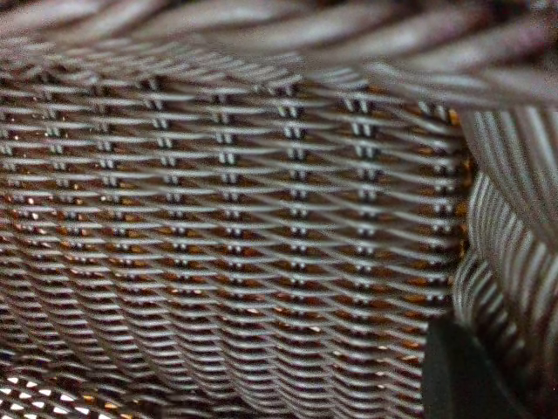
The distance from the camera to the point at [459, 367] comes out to 10.0 cm.
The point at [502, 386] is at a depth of 9.3 cm.
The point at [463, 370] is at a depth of 9.9 cm.
